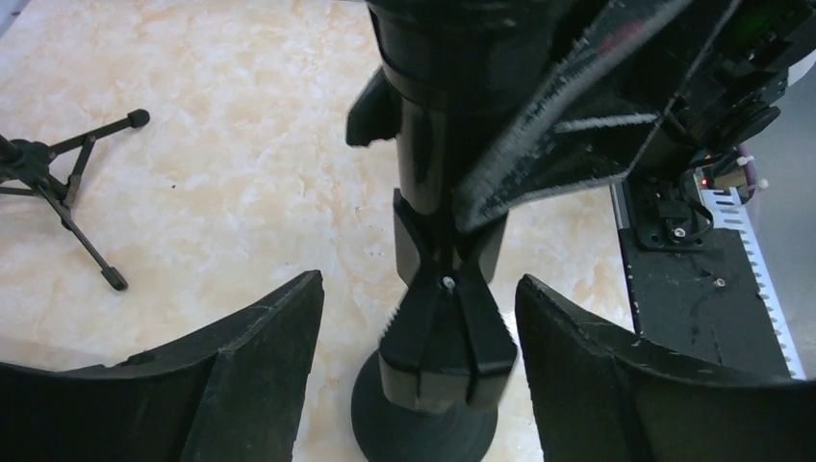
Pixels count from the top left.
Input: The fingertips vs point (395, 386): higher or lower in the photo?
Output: In the photo, the fingertips appear higher than point (395, 386).
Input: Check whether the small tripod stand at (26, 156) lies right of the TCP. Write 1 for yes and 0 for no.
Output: 0
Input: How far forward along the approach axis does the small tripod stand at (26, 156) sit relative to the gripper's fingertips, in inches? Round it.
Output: About 7 in, forward only.
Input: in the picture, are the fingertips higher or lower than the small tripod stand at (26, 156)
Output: The fingertips are lower in the picture.
